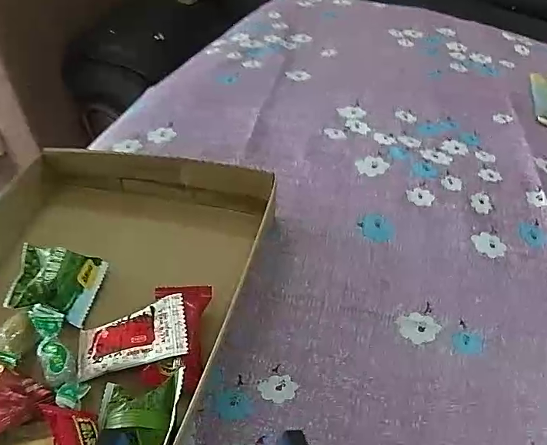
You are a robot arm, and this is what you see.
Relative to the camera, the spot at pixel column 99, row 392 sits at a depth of 10 in.
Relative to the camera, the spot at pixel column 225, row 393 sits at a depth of 10 in.
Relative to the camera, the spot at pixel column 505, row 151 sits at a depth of 15 in.
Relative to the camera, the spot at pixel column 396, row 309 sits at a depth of 11 in.
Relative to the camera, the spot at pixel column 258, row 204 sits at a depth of 13 in.
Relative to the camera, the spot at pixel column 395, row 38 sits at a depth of 22 in.
